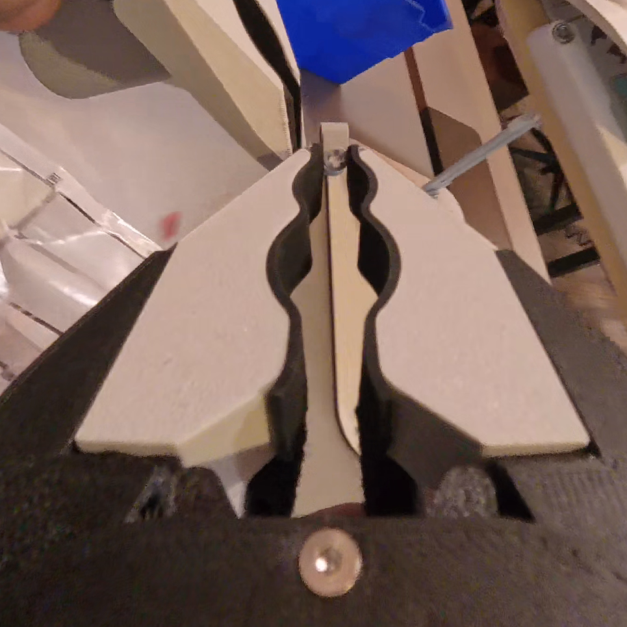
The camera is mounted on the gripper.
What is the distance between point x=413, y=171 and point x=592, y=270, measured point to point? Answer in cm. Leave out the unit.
278.2
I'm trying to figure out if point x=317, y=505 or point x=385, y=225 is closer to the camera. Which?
point x=385, y=225
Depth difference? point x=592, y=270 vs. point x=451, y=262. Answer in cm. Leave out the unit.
271.6
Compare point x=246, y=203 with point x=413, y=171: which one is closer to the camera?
point x=246, y=203
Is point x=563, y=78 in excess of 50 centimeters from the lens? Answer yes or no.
No
